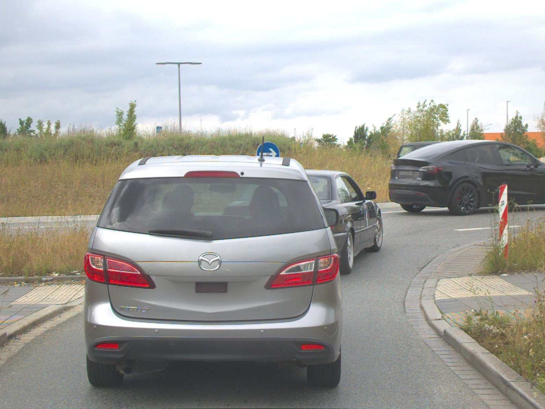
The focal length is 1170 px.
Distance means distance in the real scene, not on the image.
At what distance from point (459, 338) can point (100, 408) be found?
11.8 ft

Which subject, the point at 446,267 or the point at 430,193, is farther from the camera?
the point at 430,193

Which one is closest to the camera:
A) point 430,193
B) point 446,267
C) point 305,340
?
point 305,340

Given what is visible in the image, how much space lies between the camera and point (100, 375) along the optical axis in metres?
7.54

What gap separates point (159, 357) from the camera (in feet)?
23.9

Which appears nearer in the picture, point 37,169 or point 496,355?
point 496,355

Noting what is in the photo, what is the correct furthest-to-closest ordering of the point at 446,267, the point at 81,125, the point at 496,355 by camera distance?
the point at 81,125, the point at 446,267, the point at 496,355

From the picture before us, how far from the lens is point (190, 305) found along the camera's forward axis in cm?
735

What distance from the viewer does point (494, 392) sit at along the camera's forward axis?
804 centimetres

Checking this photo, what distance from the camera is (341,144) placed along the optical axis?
125 feet

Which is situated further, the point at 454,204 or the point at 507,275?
the point at 454,204

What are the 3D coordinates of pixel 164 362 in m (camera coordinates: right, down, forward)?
(-0.68, 0.99, 7.32)

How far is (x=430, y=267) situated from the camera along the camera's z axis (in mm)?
16171

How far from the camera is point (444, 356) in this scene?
9.54 m

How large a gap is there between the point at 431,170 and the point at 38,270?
11.8m

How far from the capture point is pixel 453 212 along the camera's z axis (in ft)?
81.3

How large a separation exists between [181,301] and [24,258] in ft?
26.6

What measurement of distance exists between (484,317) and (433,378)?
2587mm

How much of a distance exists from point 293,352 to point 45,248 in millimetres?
9815

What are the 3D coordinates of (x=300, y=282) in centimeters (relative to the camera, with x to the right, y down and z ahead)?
(18, 48, 729)

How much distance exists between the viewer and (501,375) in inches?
321

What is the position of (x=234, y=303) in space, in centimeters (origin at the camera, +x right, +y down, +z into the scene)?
(-23, 61, 729)

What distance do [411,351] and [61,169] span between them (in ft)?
76.6
